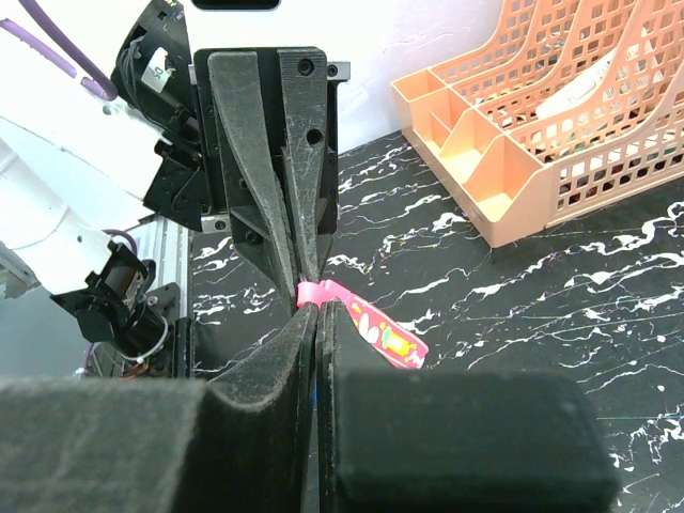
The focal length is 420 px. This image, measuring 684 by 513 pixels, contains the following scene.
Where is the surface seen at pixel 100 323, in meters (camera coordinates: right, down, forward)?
(-0.256, 0.066, 0.441)

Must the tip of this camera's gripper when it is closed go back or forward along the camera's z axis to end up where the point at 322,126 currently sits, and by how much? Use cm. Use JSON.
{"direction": "forward", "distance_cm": 4.7}

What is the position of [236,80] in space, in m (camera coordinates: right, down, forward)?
(-0.048, -0.081, 0.188)

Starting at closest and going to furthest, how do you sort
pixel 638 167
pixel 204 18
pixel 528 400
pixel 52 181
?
1. pixel 528 400
2. pixel 204 18
3. pixel 638 167
4. pixel 52 181

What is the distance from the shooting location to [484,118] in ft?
1.695

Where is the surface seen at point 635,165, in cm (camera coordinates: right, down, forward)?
(32.5, -10.6, 46.1)

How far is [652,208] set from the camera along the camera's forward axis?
1.523ft

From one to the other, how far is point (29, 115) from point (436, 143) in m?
0.505

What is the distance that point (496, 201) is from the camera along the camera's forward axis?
21.06 inches

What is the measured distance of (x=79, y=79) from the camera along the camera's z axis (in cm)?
27.7

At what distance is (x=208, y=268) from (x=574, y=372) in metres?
0.479

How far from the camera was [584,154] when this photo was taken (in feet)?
1.410

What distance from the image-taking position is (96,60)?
57.4 centimetres

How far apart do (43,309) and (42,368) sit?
5.42 inches

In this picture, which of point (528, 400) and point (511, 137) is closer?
point (528, 400)

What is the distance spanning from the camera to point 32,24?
0.922 feet

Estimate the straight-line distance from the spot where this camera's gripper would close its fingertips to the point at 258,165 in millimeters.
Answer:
76

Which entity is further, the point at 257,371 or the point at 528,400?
the point at 257,371

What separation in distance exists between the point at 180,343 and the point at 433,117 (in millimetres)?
467

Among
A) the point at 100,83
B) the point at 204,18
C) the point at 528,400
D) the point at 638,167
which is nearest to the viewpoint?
the point at 528,400

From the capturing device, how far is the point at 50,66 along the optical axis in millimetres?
271

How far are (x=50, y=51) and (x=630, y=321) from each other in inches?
20.00

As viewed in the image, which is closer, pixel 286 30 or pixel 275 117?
pixel 275 117

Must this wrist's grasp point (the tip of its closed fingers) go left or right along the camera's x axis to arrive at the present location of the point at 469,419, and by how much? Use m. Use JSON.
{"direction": "right", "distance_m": 0.018}

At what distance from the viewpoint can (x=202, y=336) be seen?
526mm

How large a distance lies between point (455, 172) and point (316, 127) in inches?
16.30

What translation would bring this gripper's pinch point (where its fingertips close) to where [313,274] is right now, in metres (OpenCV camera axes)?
(-0.004, -0.011, 0.025)
